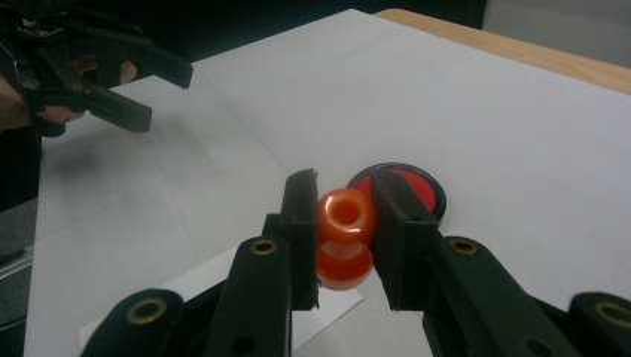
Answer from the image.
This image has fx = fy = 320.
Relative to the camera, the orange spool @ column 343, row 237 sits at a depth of 8.8 centimeters.
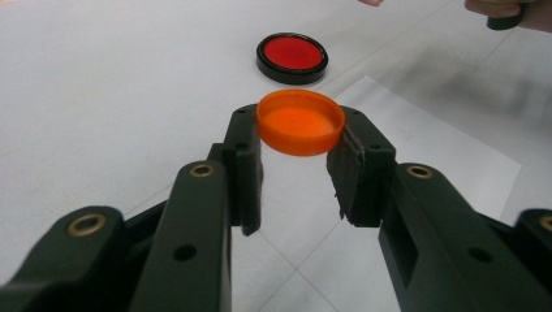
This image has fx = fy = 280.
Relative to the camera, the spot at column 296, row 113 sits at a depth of 11.3 centimeters.
